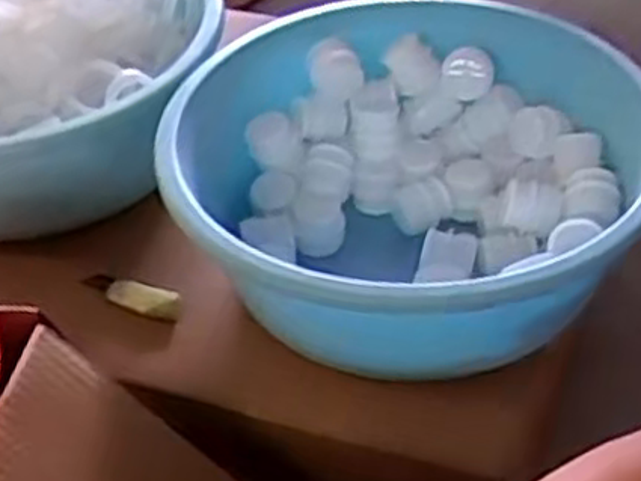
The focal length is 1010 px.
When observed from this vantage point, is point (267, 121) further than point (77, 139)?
Yes

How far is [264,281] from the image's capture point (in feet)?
2.13

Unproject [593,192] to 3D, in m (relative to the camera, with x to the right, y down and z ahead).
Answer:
(0.218, -0.039, 0.804)

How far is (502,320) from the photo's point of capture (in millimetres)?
652

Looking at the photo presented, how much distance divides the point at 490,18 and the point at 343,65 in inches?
6.18

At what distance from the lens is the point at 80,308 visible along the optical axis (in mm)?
816

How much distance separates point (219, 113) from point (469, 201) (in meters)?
0.23

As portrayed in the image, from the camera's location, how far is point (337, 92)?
0.93 m

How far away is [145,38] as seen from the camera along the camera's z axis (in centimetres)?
97.9

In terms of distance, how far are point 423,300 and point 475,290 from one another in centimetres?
3.3

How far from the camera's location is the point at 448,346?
67.6 cm

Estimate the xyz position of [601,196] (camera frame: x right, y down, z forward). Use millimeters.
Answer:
(224, -35, 804)

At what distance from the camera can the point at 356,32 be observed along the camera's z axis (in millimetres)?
959

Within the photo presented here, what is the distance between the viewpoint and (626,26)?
4.565 feet

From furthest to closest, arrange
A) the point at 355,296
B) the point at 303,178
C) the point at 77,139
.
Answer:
the point at 303,178 > the point at 77,139 > the point at 355,296

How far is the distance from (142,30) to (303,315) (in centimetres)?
44.1

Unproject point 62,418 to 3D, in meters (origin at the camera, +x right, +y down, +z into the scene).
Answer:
(-0.152, 0.105, 0.599)

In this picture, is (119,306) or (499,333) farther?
(119,306)

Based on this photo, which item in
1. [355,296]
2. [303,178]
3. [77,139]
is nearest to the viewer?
[355,296]

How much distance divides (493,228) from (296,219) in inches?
6.42

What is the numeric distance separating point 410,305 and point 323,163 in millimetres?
294

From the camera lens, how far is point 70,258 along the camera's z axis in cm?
88.2

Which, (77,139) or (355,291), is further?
(77,139)
